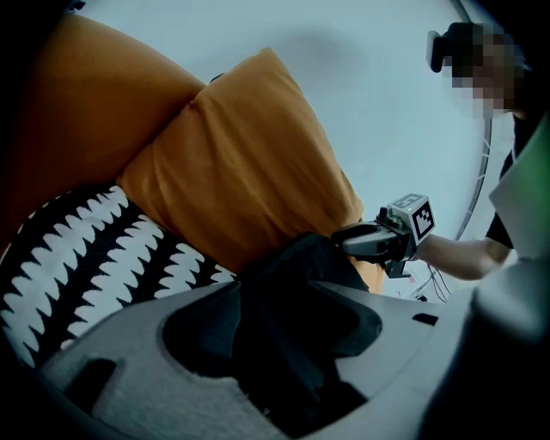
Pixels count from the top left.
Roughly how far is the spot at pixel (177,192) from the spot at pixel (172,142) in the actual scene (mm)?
72
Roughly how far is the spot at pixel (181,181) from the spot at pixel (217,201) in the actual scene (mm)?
56
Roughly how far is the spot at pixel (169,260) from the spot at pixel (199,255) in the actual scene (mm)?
41
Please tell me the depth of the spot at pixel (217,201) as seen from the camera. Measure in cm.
16.2
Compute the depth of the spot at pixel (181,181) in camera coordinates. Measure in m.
0.145
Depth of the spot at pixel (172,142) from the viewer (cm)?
13.5
